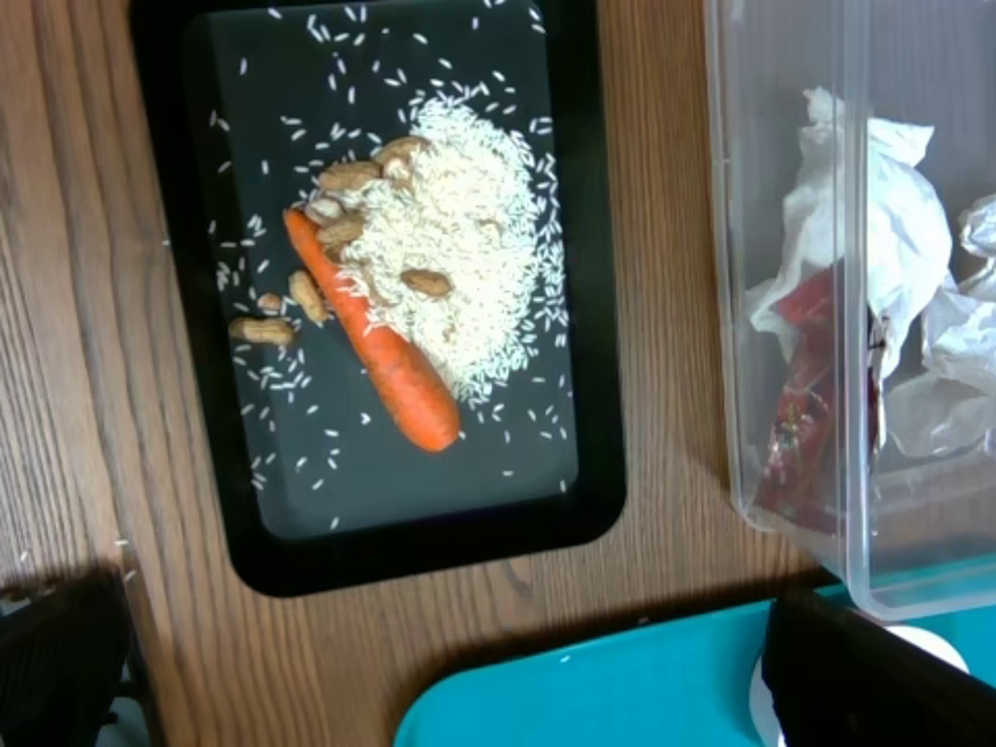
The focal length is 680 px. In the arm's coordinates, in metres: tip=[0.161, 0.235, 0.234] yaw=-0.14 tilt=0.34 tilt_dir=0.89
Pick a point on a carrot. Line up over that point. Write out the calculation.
Carrot: at (416, 397)
Spot straight below the gripper: (357, 365)
Error right in the image: about 0.026 m
Error up in the image: about -0.012 m
Image right, in the arm's axes = (cos(yaw), sin(yaw)) = (cos(-0.14), sin(-0.14)) = (0.990, -0.140)
Image up, in the arm's axes = (-sin(yaw), cos(yaw)) = (0.140, 0.990)
Move = error right * image right + error up * image up = 0.026 * (0.990, -0.140) + (-0.012) * (0.140, 0.990) = (0.024, -0.016) m
Target = tip + move = (0.161, 0.235) + (0.024, -0.016) = (0.185, 0.219) m
Distance to move = sqrt(0.024^2 + (-0.016)^2) = 0.029 m
Lined up already (within 0.02 m)? 0.029 >= 0.02, so no
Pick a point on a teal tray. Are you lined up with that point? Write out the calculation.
Teal tray: at (646, 685)
Spot straight below the gripper: (357, 365)
Error right in the image: about 0.166 m
Error up in the image: about -0.191 m
Image right, in the arm's axes = (cos(yaw), sin(yaw)) = (cos(-0.14), sin(-0.14)) = (0.990, -0.140)
Image up, in the arm's axes = (-sin(yaw), cos(yaw)) = (0.140, 0.990)
Move = error right * image right + error up * image up = 0.166 * (0.990, -0.140) + (-0.191) * (0.140, 0.990) = (0.138, -0.212) m
Target = tip + move = (0.161, 0.235) + (0.138, -0.212) = (0.299, 0.023) m
Distance to move = sqrt(0.138^2 + (-0.212)^2) = 0.253 m
Lined up (within 0.02 m)? 0.253 >= 0.02, so no
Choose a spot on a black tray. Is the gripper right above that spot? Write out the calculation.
Black tray: at (411, 511)
Spot straight below the gripper: (357, 365)
Error right in the image: about 0.028 m
Error up in the image: about -0.076 m
Image right, in the arm's axes = (cos(yaw), sin(yaw)) = (cos(-0.14), sin(-0.14)) = (0.990, -0.140)
Image up, in the arm's axes = (-sin(yaw), cos(yaw)) = (0.140, 0.990)
Move = error right * image right + error up * image up = 0.028 * (0.990, -0.140) + (-0.076) * (0.140, 0.990) = (0.017, -0.079) m
Target = tip + move = (0.161, 0.235) + (0.017, -0.079) = (0.178, 0.156) m
Distance to move = sqrt(0.017^2 + (-0.079)^2) = 0.081 m
Lined up (within 0.02 m)? 0.081 >= 0.02, so no
